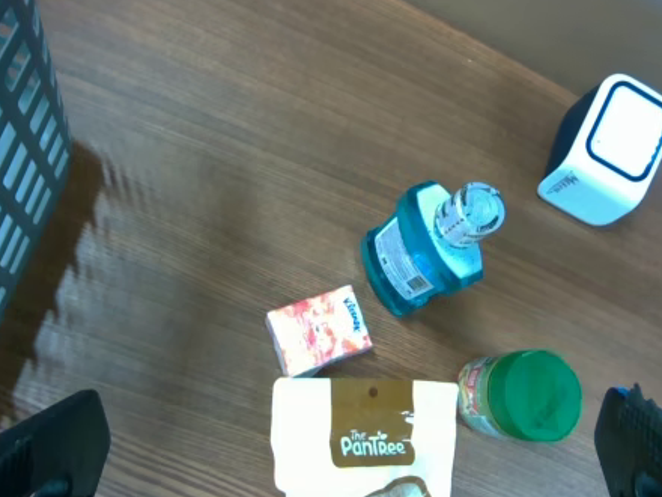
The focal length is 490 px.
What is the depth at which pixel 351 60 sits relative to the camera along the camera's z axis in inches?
19.64

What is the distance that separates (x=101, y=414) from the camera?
0.320 ft

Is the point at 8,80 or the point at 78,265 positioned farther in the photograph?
the point at 78,265

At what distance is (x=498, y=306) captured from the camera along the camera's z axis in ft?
1.490

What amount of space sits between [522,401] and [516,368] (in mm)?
23

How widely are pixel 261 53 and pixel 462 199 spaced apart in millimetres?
295

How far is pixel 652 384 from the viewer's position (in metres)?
0.467

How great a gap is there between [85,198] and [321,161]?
20.2 centimetres

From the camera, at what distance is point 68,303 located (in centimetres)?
37.8

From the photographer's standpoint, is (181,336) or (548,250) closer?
(181,336)

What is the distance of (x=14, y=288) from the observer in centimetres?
34.2

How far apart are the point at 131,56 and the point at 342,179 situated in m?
0.221

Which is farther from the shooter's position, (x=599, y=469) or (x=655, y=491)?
(x=599, y=469)

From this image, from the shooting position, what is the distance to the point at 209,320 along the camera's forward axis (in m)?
0.396

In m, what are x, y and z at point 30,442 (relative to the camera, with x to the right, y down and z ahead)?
(-0.046, 0.030, 0.076)

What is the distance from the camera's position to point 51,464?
0.266 feet

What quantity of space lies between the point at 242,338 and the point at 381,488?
155mm

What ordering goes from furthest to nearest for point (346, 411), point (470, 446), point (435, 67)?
point (435, 67) → point (470, 446) → point (346, 411)

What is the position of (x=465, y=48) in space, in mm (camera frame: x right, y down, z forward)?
(151, -224, 537)

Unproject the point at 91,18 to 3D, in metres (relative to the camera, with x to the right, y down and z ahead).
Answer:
(-0.218, -0.209, 0.450)

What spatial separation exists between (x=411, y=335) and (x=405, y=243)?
0.127m

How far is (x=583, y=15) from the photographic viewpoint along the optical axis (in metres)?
0.481

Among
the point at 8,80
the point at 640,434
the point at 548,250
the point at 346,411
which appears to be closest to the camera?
the point at 640,434
